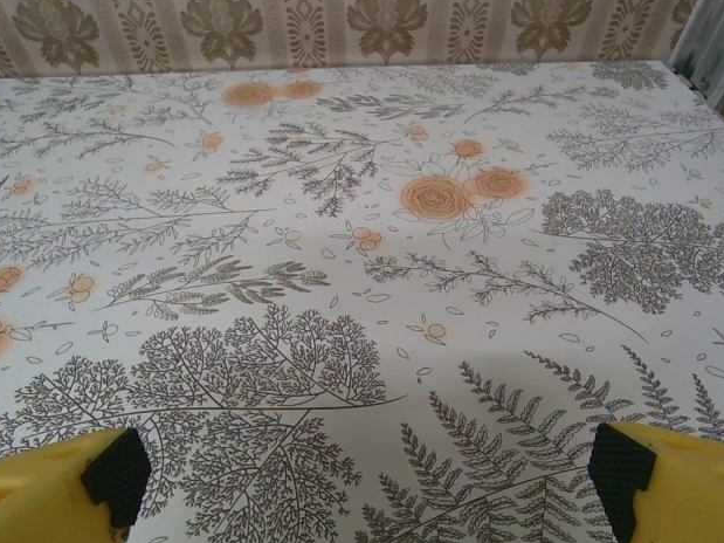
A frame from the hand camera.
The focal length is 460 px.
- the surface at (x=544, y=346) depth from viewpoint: 19.9 cm
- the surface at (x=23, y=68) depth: 41.5 cm
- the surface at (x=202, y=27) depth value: 39.2 cm
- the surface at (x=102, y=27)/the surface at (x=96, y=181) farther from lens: the surface at (x=102, y=27)
